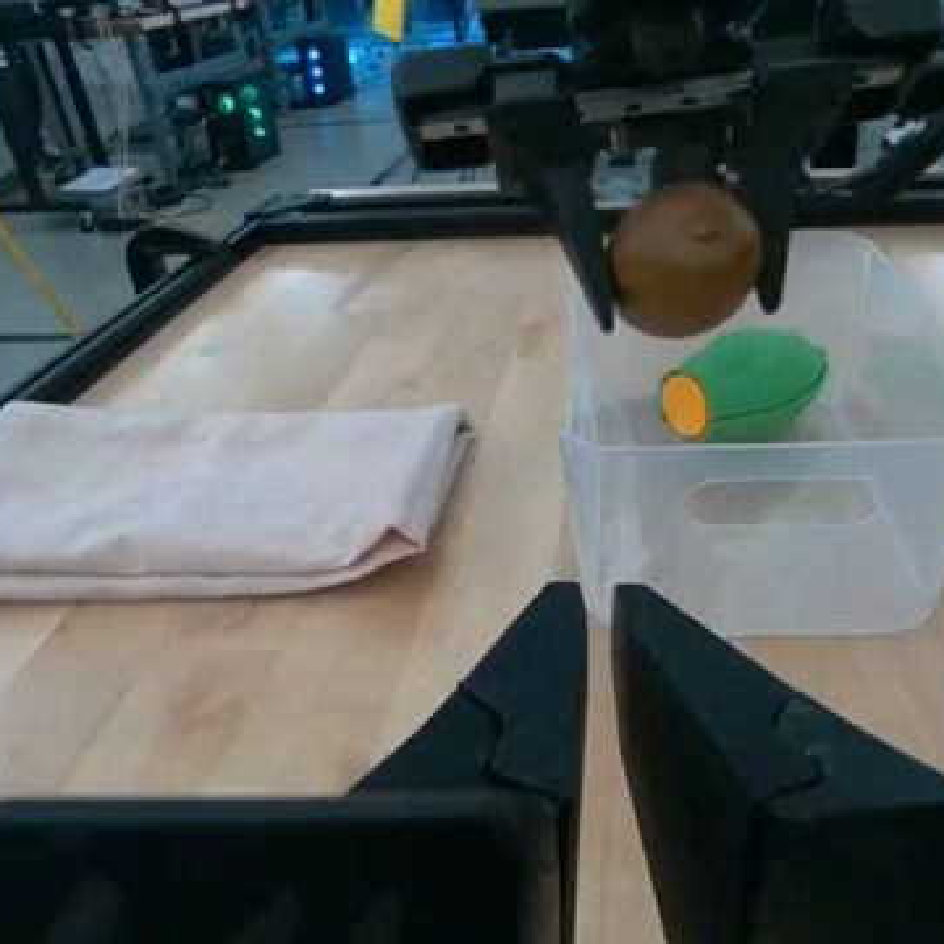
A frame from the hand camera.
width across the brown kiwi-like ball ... 4.6 cm.
